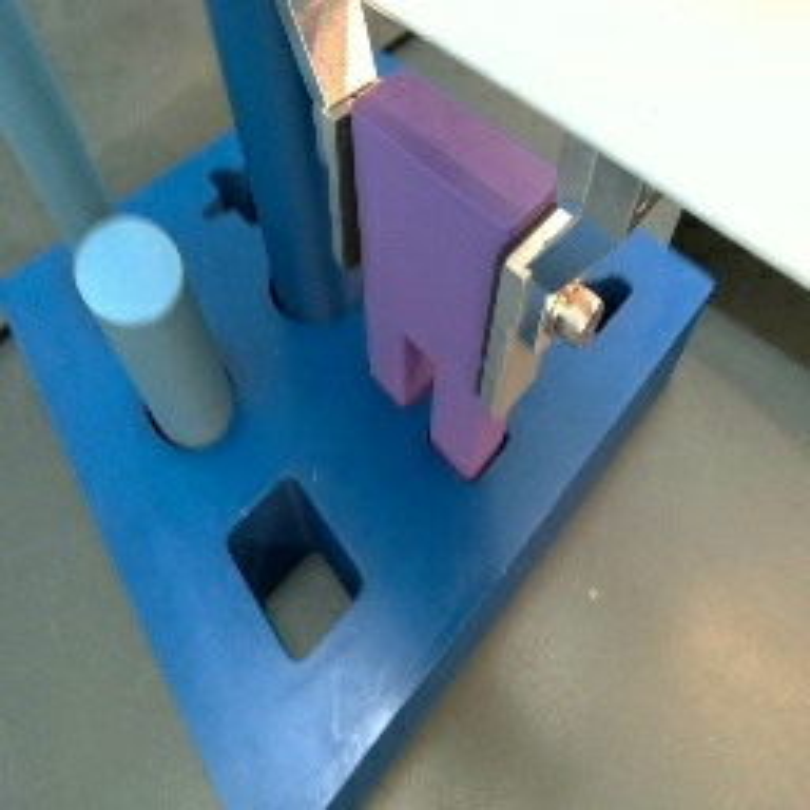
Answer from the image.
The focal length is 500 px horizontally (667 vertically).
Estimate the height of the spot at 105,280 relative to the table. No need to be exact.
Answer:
100 millimetres
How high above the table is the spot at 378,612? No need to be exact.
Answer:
50 millimetres
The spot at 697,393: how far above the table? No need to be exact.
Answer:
0 millimetres
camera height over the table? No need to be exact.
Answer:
200 millimetres
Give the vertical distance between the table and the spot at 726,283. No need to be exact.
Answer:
0 millimetres
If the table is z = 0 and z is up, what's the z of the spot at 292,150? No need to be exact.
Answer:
110 millimetres
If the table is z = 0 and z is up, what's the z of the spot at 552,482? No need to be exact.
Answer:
49 millimetres
